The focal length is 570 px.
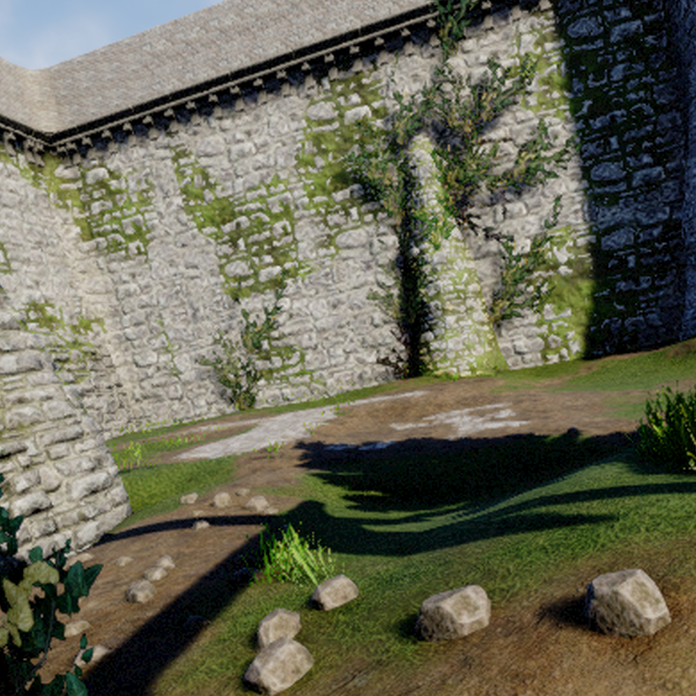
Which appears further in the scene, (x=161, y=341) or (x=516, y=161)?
(x=161, y=341)

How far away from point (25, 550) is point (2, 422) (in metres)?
2.10

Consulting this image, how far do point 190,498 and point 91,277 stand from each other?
825 inches

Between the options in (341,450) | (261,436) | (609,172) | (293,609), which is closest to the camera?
(293,609)

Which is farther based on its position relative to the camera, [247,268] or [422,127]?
[247,268]

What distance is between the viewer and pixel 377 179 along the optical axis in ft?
76.7

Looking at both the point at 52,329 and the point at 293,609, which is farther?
the point at 52,329

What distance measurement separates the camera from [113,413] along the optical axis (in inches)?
991

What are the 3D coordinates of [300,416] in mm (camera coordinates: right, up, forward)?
(-1579, -2415, 19224)

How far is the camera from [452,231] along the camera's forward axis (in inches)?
888

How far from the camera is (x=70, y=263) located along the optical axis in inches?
1040

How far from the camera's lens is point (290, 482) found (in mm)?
9630

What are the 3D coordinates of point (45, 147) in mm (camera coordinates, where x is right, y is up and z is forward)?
(-12794, 8257, 26559)

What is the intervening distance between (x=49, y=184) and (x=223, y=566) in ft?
84.6

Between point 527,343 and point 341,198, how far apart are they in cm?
945

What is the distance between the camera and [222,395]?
25.8 metres

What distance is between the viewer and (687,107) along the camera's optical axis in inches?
808

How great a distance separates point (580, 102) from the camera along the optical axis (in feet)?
71.9

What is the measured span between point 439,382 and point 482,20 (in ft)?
44.1

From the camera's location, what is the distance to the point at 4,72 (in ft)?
82.5

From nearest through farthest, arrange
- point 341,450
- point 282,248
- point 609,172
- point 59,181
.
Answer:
point 341,450 → point 609,172 → point 282,248 → point 59,181

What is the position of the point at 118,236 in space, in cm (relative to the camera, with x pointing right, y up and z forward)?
(-1001, 465, 2664)

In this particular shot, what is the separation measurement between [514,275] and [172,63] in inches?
634
